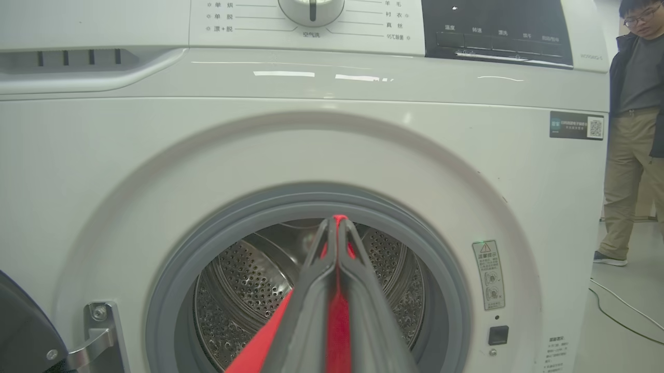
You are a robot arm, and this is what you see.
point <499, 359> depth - 260 millimetres
